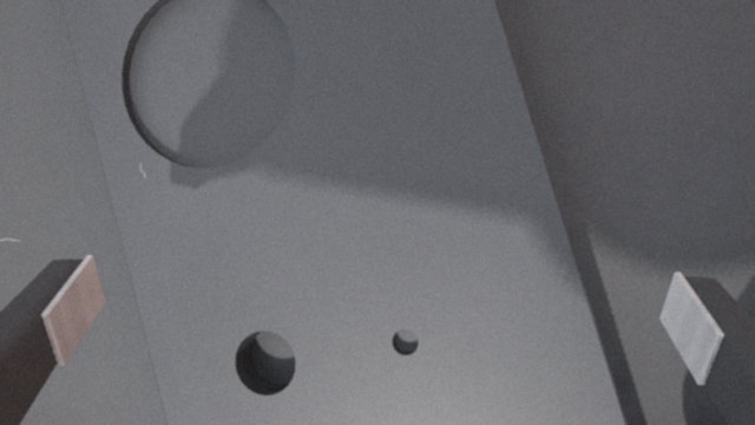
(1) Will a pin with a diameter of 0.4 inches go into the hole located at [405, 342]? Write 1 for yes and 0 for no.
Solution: 0
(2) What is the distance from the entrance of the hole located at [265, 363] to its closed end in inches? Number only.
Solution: 0.4
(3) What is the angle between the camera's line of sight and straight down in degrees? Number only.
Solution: 12
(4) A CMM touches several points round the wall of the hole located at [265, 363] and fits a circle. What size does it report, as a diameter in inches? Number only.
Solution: 0.6
